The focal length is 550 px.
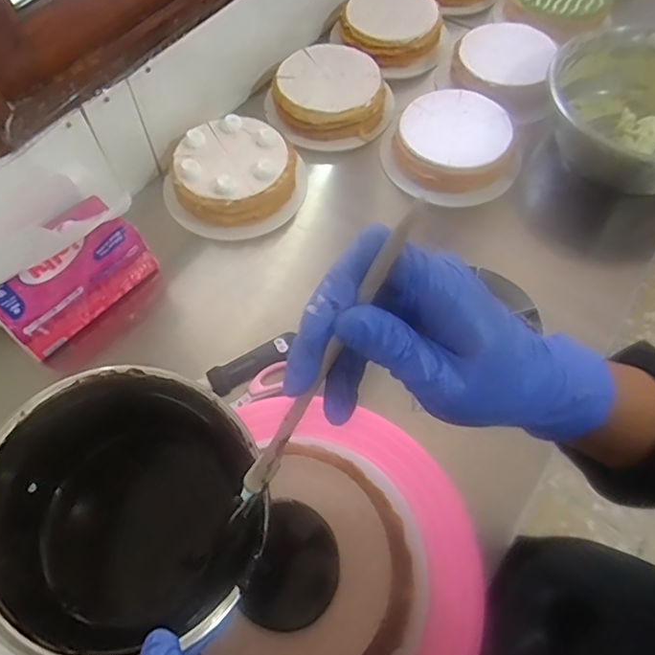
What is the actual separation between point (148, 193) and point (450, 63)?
543mm

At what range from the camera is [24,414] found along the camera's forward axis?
0.297 metres

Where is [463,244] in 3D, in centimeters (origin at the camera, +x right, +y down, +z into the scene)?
(19.6, -12.2, 78.7)

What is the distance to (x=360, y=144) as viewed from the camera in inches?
33.45

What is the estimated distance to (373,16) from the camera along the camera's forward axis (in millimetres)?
943

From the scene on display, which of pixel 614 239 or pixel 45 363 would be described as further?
pixel 614 239

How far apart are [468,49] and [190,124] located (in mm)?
486

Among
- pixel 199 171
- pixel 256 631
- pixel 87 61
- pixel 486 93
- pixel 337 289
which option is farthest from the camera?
pixel 486 93

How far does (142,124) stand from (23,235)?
0.223 m

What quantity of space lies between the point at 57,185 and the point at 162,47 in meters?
0.229

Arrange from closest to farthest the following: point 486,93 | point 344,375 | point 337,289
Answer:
1. point 337,289
2. point 344,375
3. point 486,93

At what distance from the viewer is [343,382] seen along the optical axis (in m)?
0.242

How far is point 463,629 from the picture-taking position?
1.393 ft

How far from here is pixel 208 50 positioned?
797 millimetres

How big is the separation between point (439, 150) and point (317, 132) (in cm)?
19.6

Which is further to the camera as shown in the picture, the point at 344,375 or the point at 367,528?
the point at 367,528

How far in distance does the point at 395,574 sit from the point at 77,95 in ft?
2.059

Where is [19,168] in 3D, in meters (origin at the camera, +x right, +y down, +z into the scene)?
(-0.369, -0.193, 0.649)

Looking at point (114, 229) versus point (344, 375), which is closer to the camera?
point (344, 375)

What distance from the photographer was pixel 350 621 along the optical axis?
15.31 inches

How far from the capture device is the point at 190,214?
2.526ft

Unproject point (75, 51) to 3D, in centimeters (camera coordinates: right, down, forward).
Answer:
(-29.5, -32.4, 62.5)

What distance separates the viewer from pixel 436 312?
214 mm
